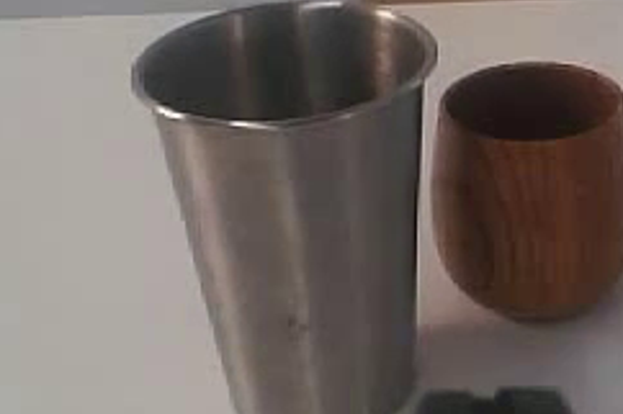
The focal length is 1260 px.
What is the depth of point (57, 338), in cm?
46.3
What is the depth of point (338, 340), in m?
0.384
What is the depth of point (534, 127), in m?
0.469
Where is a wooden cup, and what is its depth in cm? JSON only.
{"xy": [534, 153], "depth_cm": 42.2}
